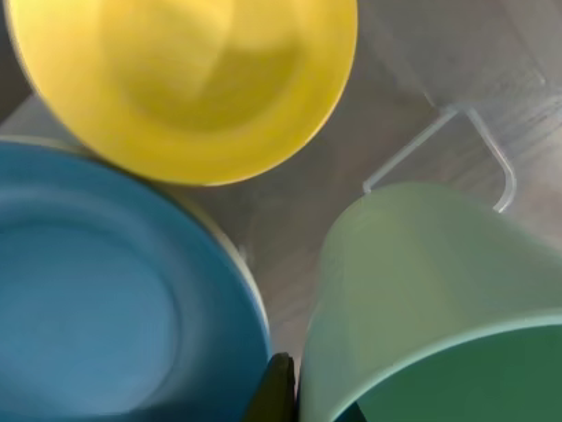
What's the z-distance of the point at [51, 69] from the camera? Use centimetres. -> 18 cm
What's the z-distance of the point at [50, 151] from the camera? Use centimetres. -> 17 cm
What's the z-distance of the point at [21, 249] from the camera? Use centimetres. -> 22 cm
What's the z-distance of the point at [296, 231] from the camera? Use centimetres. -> 26 cm
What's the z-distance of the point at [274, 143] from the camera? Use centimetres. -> 19 cm
